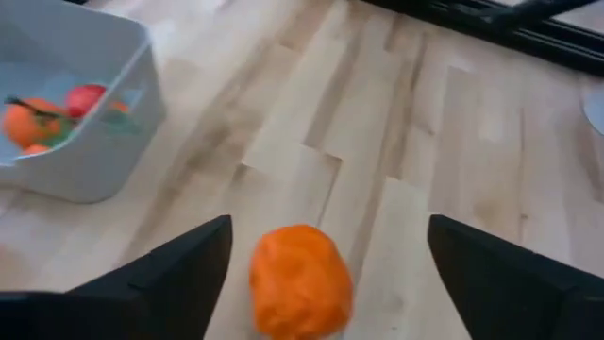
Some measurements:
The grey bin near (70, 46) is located 311 mm from the end effector's fingertips.
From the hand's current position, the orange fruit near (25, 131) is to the left.
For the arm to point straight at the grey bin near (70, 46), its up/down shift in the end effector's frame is 69 mm up.
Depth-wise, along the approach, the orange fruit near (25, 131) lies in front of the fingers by 133 mm.
